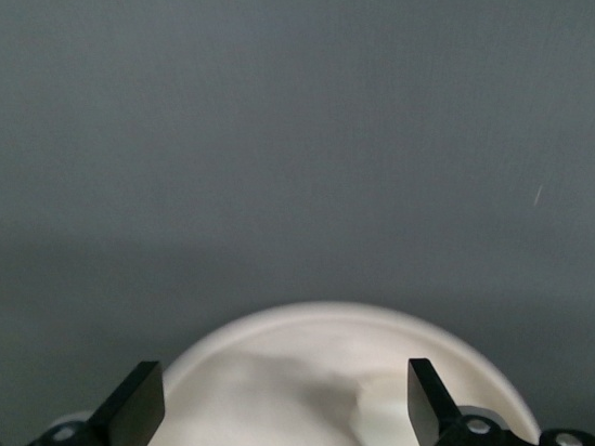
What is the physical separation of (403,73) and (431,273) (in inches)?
3.79

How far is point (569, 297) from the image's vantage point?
0.644 ft

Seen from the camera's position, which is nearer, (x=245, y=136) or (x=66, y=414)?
(x=245, y=136)

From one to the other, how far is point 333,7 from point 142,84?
9.9 cm

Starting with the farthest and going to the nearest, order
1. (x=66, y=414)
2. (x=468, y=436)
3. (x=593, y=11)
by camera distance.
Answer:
(x=66, y=414)
(x=593, y=11)
(x=468, y=436)

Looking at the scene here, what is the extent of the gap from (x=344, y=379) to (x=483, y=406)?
0.07 metres

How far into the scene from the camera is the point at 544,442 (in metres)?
0.10

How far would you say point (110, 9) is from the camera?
0.21m

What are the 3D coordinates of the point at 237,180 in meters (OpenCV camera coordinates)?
(-0.029, -0.021, 0.209)

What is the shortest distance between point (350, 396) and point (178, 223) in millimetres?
123

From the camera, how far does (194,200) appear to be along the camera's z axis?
0.698 ft

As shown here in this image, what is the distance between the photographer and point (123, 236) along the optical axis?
0.719 feet

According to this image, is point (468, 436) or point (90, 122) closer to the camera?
point (468, 436)

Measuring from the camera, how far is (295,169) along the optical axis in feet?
0.67

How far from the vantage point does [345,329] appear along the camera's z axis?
0.20 m

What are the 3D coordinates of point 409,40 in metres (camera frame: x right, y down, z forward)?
(0.052, -0.084, 0.192)

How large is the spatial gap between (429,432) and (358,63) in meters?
0.16

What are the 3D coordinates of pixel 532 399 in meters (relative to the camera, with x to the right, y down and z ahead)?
(0.118, 0.089, 0.203)

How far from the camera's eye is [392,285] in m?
0.21

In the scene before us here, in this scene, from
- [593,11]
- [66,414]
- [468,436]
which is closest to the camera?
[468,436]

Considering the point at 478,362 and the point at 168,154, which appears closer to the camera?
the point at 478,362

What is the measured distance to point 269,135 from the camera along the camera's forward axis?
0.20 m

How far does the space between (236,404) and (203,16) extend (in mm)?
190
